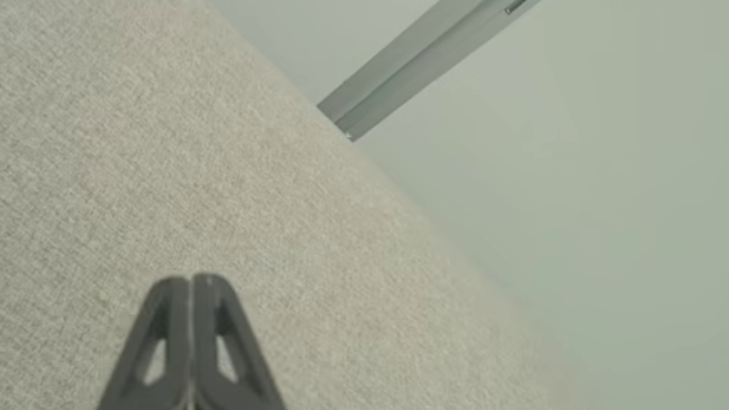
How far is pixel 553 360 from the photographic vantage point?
20.49 inches

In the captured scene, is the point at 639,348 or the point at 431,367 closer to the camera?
the point at 431,367

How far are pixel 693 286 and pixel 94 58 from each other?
2.873 ft

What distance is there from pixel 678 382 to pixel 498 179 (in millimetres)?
425

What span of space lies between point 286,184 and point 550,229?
0.636 m

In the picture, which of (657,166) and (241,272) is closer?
(241,272)

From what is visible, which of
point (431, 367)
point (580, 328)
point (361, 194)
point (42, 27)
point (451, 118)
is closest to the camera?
point (42, 27)

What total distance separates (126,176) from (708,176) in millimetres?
785

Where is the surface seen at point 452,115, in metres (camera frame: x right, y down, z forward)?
(0.095, -0.101, 0.834)

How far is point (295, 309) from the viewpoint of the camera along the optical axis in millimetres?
279

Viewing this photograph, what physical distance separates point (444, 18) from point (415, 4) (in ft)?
0.112

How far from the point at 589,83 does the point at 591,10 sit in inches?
3.16

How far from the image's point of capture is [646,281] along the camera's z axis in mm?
961

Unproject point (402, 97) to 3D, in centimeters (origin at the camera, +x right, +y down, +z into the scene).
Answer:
(3.9, -12.1, 81.4)

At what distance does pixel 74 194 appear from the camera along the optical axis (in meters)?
0.210

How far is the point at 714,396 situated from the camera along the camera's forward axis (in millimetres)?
1065

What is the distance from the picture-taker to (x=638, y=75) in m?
0.810

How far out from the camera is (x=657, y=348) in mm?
1022

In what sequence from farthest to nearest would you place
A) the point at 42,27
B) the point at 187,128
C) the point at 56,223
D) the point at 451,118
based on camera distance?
the point at 451,118 → the point at 187,128 → the point at 42,27 → the point at 56,223

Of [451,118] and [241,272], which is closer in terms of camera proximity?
[241,272]

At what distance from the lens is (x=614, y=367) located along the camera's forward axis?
1.040 meters

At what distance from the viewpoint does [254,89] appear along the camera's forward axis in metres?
0.385

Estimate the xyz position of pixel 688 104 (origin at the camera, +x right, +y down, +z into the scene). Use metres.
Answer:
(0.329, -0.103, 0.828)
